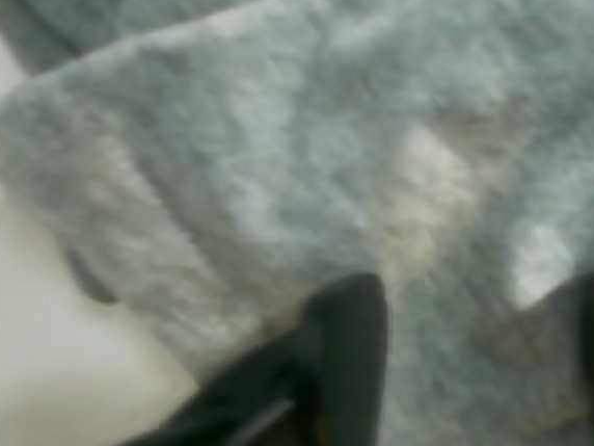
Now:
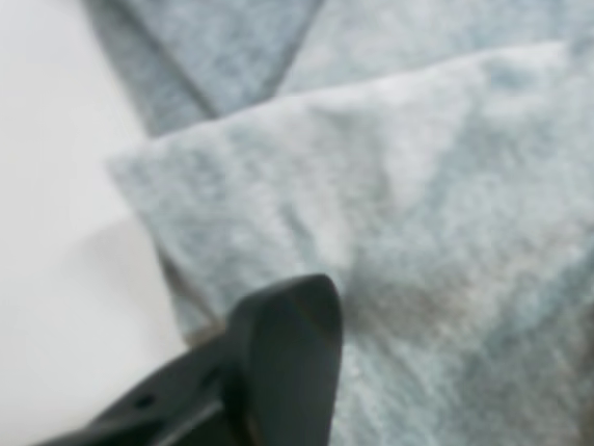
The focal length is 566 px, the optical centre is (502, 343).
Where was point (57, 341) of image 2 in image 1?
[3, 294]
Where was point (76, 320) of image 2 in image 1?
[16, 273]
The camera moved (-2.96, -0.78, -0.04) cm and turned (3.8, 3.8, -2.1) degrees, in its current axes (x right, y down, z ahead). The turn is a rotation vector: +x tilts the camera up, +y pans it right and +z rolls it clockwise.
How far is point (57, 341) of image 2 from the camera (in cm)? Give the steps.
In image 1: (3, 294)
Lens distortion: too large to triangulate
Depth ~ 13.6 cm
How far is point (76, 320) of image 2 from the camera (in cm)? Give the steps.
In image 1: (16, 273)
Lens distortion: too large to triangulate
Depth ~ 13.4 cm
